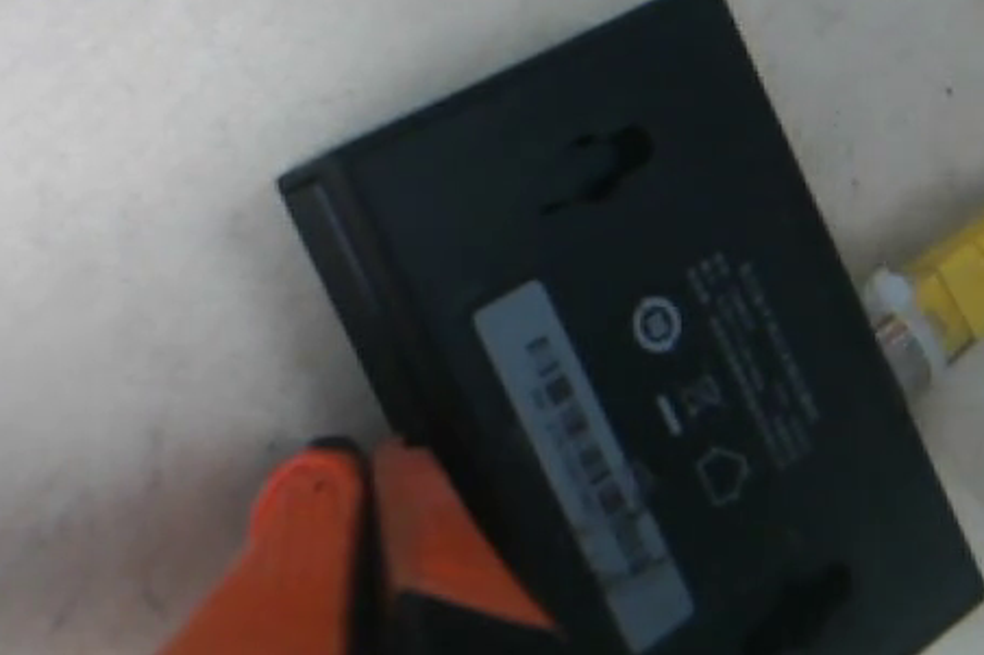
the pale label near [582, 442] longest dimension: 4 centimeters
the pale label near [582, 442] depth value: 11 centimeters
